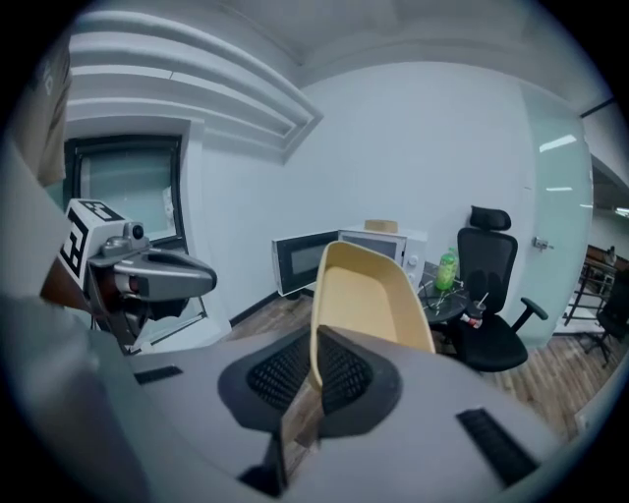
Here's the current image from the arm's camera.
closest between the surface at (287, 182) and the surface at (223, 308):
the surface at (223, 308)
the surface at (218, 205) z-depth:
1.05 m
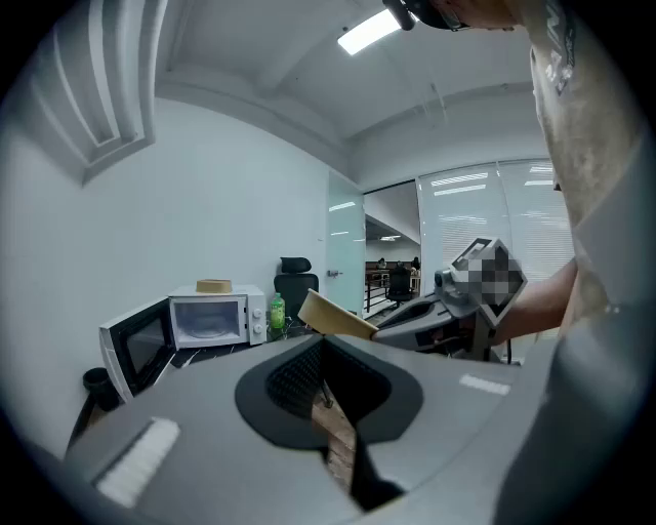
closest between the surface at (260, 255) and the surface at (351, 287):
the surface at (260, 255)
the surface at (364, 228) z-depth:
2.40 m
